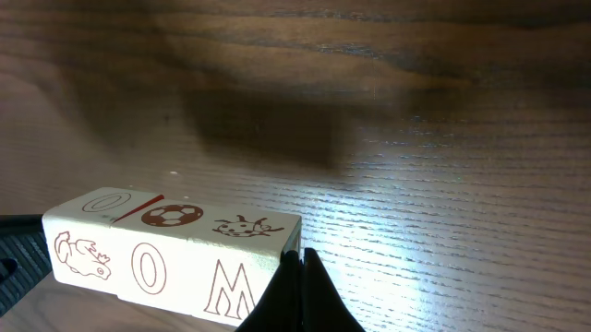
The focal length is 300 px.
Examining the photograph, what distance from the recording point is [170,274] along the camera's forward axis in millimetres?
96

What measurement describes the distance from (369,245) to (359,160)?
4.5cm

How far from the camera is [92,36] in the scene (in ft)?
0.64

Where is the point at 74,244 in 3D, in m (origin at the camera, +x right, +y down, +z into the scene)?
(-0.077, 0.028, 0.104)

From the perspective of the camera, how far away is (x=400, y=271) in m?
0.15

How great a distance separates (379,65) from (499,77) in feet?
0.15

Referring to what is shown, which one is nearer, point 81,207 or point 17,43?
point 81,207

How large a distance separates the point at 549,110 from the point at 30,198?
0.37m

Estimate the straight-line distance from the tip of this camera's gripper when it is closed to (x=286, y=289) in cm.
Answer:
2.6

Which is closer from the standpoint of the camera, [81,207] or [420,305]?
[81,207]

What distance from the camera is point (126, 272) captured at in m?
0.10

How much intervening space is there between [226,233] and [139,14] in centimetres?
15.2

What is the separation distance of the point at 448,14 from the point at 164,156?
17.1 centimetres

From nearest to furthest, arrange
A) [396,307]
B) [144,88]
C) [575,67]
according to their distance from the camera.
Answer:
1. [575,67]
2. [396,307]
3. [144,88]

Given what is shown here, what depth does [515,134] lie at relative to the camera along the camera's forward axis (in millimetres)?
118

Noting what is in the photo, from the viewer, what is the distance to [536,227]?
0.12 m

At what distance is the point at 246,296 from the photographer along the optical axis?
92 millimetres

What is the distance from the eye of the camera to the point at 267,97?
15.6 cm

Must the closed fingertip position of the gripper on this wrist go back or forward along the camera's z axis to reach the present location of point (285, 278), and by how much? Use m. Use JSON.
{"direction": "back", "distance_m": 0.020}

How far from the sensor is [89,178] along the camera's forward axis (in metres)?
0.23

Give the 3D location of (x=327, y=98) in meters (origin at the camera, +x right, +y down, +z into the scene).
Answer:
(0.017, -0.032, 0.144)

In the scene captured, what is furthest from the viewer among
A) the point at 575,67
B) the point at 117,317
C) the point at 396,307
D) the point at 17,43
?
the point at 117,317

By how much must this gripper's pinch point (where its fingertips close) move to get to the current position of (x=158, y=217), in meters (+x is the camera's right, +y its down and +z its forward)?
(-0.048, -0.016, 0.013)

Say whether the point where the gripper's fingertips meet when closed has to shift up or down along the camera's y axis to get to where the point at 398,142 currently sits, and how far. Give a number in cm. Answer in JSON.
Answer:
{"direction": "up", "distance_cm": 4.5}

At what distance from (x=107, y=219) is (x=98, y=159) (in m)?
0.14

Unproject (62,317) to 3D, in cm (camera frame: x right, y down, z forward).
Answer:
(-22.8, 15.2, 29.4)

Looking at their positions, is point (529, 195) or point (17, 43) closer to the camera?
point (529, 195)
